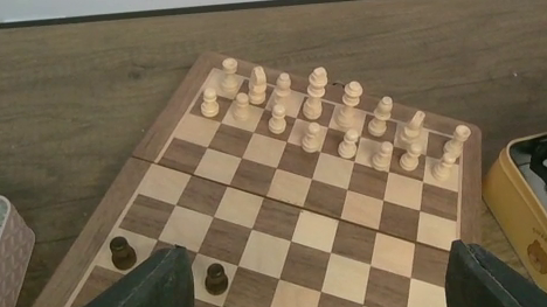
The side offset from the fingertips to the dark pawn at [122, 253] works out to thirteen centimetres left.
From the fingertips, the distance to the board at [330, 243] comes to twenty-six centimetres.
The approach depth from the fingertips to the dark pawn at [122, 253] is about sixteen centimetres.
